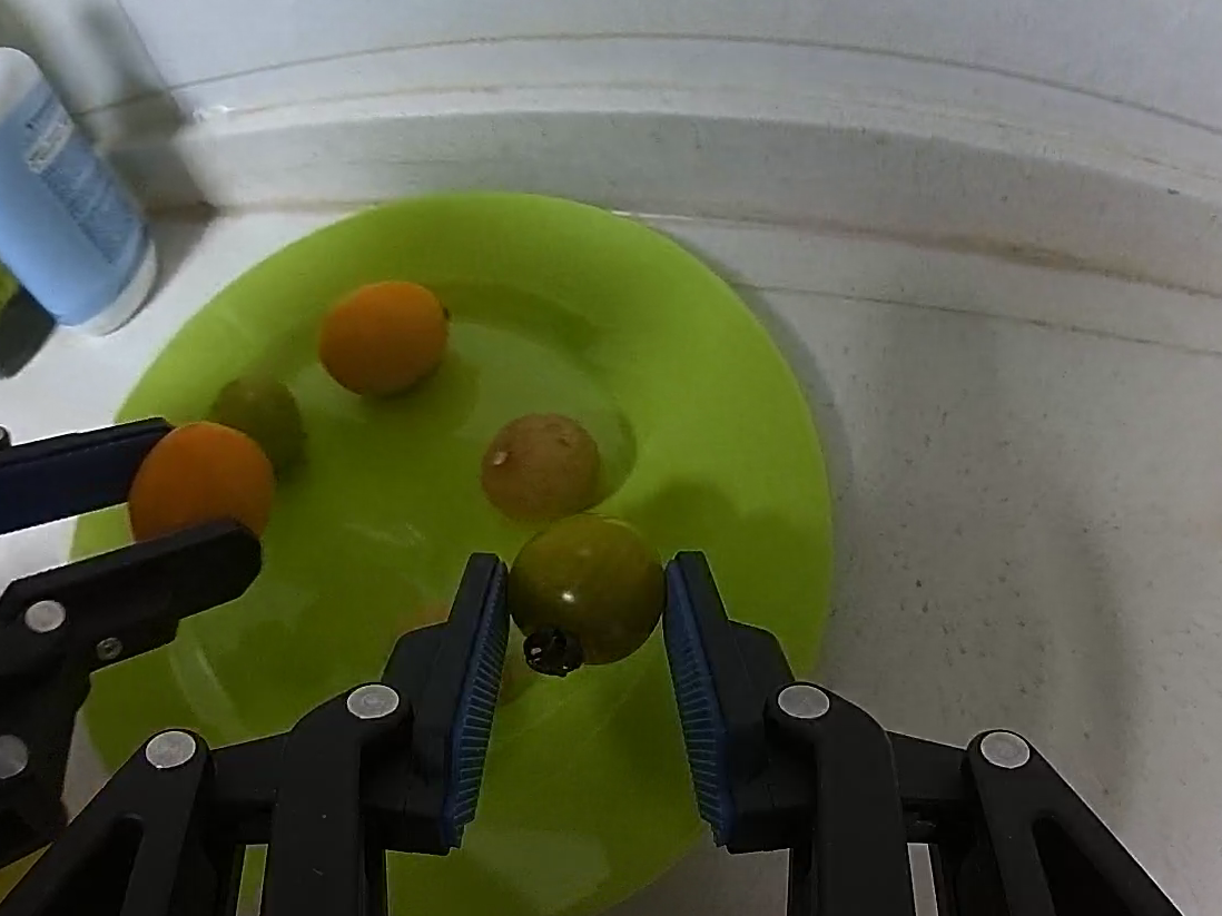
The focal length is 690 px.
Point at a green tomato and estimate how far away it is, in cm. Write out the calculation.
Pixel: (588, 588)
Endpoints: (566, 520), (607, 663)
Size in the image = sqrt((607 - 566)**2 + (663 - 520)**2) = 149 px
Physical size ~ 2.6 cm
Depth = focal length * physical size / size in the image = 690 * 2.6 / 149 = 12.0 cm
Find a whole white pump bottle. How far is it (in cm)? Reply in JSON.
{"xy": [31, 190], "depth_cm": 18.4}
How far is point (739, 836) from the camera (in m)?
0.065
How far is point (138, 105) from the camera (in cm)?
24.9
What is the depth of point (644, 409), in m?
0.179
